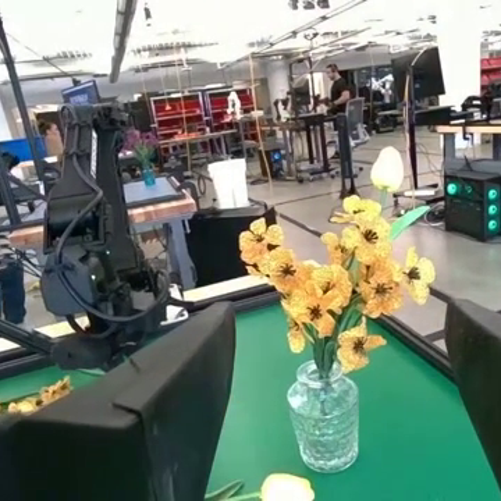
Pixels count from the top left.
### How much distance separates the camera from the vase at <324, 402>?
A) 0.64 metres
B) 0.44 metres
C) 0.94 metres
B) 0.44 metres

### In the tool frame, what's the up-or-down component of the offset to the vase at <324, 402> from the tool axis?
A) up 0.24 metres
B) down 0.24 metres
B) down 0.24 metres

